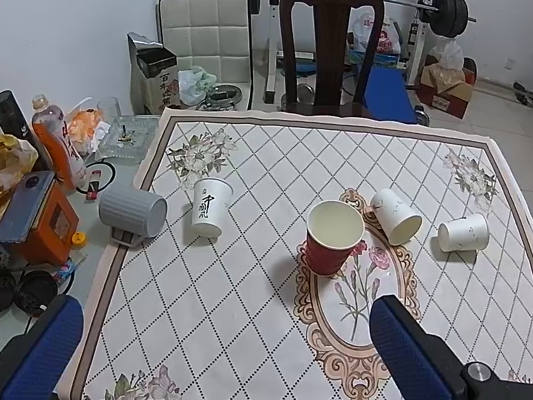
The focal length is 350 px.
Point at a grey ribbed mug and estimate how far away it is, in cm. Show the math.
Location: (124, 207)
Edges: (99, 214), (166, 217)
Span in the image = √((166 - 99)² + (217 - 214)²) = 67 px
Real span ≈ 11.9 cm
Distance from the camera = focal length · real span / span in the image = 350 · 11.9 / 67 = 62.2 cm
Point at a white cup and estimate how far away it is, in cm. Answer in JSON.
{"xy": [399, 221], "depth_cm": 53.2}
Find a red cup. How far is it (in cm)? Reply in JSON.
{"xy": [333, 223], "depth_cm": 49.4}
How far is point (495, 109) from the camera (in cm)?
205.3
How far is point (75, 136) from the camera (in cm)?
76.8
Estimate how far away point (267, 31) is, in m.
2.290
